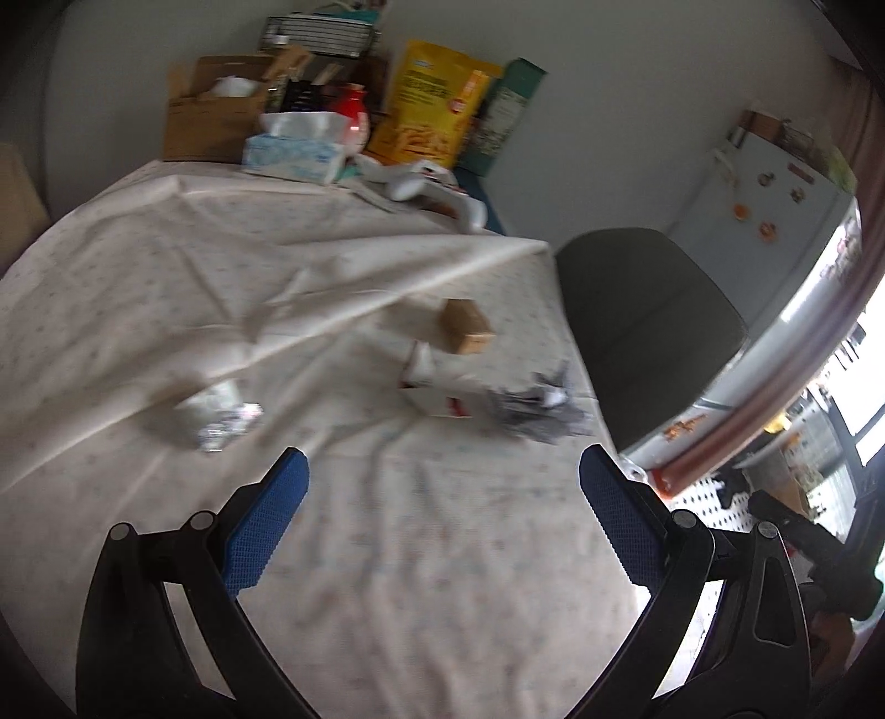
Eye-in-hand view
Q1. Compared with the spot now at the image centre, does the tissue box at <308, 161> slip out of the picture earlier or later when the camera turns right?
A1. earlier

Q2. A hand reaching in from which edge of the photo is more likely to knock the brown carton at <210, 128>, left or right?
A2. left

Q3. Laying a cloth over one half of the frame, right or left, which half leaves the tissue box at <308, 161> uncovered?
A3. right

Q4. If an object at the centre and the brown carton at <210, 128> were listed from left to right, would the brown carton at <210, 128> be listed after or before the centre object?
A4. before

